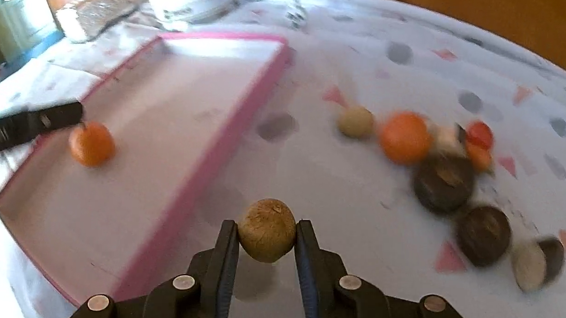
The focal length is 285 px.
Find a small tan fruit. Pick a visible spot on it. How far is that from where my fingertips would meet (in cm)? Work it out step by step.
Where the fingertips would meet: pixel (267, 230), depth ~ 12.9 cm
Small tan fruit: pixel (266, 229), depth ~ 10.8 cm
Forward = object depth - fingertip depth = 10.8 - 12.9 = -2.1 cm
Right of the fingertips ~ -0.1 cm
Down from the fingertips ~ -0.6 cm
Total distance = sqrt(forward**2 + right**2 + down**2) = sqrt((-2.1)**2 + (-0.1)**2 + (-0.6)**2) = 2.2 cm
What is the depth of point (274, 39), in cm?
29.1
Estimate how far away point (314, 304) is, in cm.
7.7
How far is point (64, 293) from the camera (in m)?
0.12
